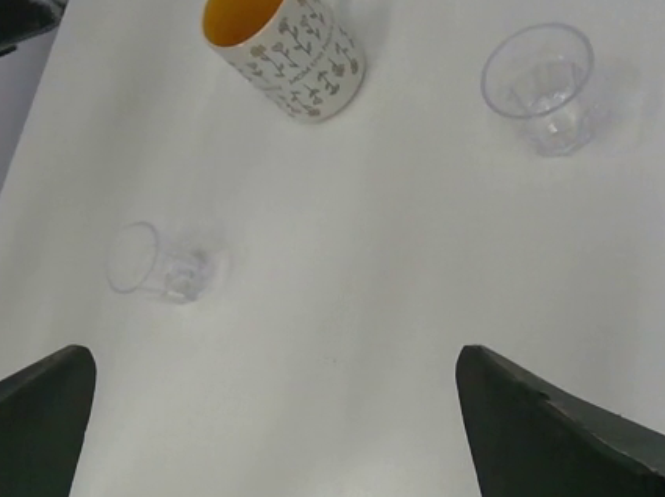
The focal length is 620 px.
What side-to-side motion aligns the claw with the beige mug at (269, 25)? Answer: Left by 0.9 centimetres
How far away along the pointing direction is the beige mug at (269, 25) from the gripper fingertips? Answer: 33.4 centimetres
